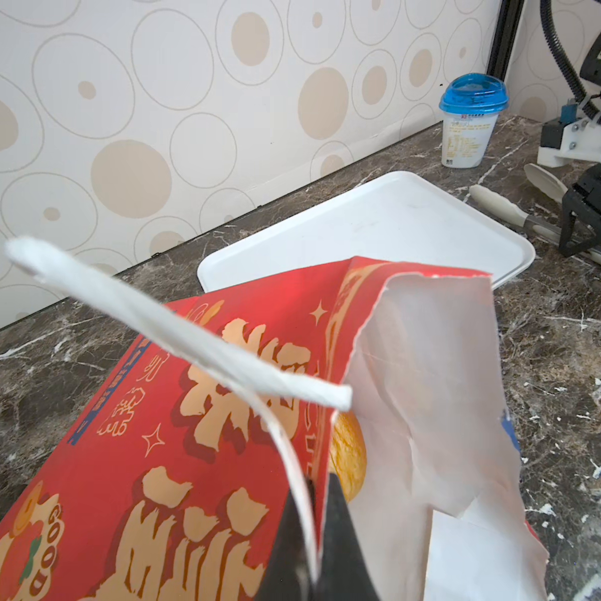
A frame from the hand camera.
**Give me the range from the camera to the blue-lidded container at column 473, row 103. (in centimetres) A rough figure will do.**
50 cm.

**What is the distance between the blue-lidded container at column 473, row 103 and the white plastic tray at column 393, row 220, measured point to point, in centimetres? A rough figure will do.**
20 cm.

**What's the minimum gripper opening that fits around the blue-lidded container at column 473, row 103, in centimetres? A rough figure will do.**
9 cm.

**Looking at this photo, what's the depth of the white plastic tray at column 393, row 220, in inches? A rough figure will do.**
20 in.

